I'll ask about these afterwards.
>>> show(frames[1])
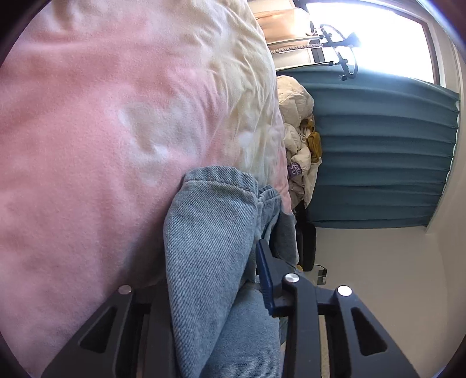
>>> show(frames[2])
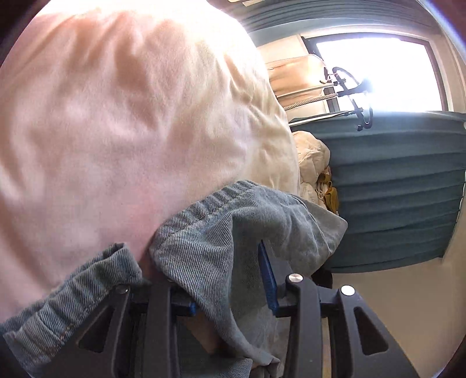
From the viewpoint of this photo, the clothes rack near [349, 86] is 0.691 m away.
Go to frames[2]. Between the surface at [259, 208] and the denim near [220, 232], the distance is 0.035 m.
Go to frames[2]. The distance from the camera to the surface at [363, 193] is 1.186 m.
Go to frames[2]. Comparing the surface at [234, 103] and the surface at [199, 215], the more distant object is the surface at [234, 103].
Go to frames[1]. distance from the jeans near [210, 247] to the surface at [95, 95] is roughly 0.103 m
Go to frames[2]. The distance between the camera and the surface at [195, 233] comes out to 0.093 m.
